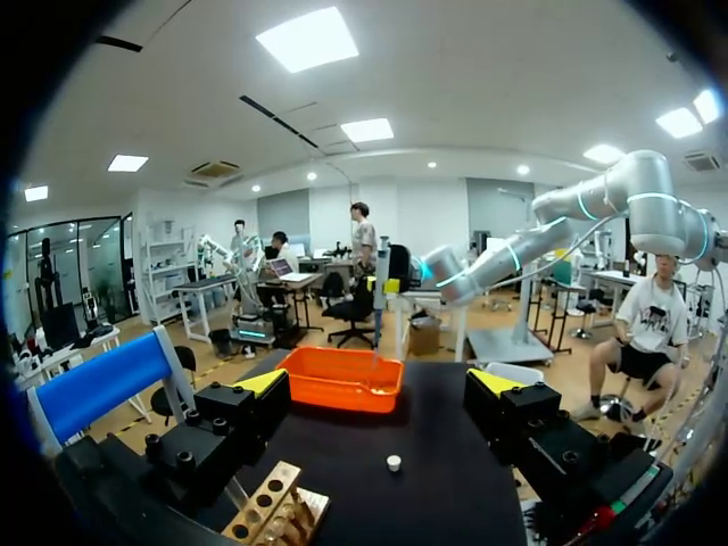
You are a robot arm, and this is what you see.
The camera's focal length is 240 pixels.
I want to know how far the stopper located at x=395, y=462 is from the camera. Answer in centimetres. 31.9 cm.
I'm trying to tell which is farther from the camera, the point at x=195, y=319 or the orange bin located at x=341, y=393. The point at x=195, y=319.
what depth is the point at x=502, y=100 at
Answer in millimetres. 1703 mm.
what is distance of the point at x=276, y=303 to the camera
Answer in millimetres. 3416 mm.
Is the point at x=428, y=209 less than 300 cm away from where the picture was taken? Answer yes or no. No.
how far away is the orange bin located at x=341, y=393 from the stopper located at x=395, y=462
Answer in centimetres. 20.1 cm.
